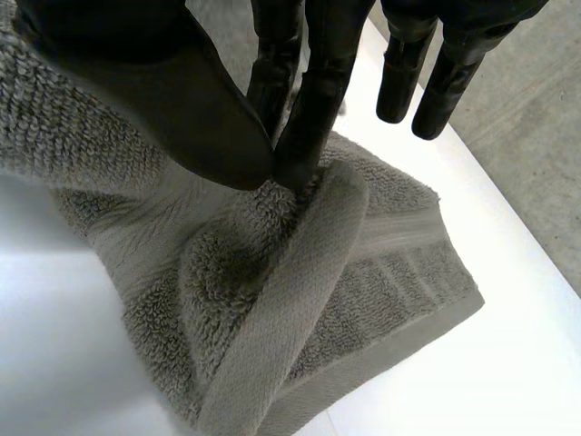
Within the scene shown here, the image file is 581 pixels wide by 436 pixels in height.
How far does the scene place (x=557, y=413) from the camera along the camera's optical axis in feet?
1.032

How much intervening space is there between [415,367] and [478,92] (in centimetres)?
55.9

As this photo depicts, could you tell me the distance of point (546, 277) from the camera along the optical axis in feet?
1.632

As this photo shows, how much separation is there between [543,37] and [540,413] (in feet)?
1.789

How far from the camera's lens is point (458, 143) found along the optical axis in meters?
0.629

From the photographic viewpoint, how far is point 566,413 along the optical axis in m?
0.324

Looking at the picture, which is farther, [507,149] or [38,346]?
[507,149]

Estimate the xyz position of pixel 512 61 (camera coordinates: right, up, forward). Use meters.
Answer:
(0.372, 0.254, 0.585)

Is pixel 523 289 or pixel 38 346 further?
pixel 523 289

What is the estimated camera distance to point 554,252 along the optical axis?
552 millimetres

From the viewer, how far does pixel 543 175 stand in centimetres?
56.0

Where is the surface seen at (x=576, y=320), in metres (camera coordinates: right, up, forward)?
(0.384, -0.140, 0.470)

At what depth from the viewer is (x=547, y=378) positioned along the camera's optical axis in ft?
1.111

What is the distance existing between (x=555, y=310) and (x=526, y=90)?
1.144 ft

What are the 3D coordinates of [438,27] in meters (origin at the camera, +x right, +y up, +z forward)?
(0.287, 0.355, 0.672)

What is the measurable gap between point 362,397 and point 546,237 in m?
0.515

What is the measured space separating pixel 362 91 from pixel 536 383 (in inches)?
15.23

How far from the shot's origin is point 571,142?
0.532 metres

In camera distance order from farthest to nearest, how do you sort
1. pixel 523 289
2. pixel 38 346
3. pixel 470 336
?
pixel 523 289
pixel 470 336
pixel 38 346

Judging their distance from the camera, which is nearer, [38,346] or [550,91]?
[38,346]

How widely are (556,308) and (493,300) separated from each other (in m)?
0.164

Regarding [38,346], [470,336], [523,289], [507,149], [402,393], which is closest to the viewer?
[38,346]

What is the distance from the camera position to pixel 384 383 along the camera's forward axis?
0.219m
